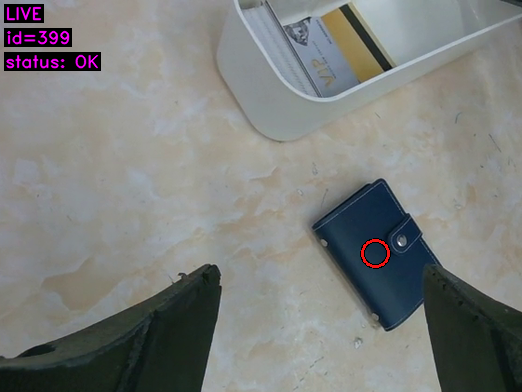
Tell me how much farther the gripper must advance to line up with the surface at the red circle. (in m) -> About 0.108 m
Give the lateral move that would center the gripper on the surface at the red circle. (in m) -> Right by 0.044 m
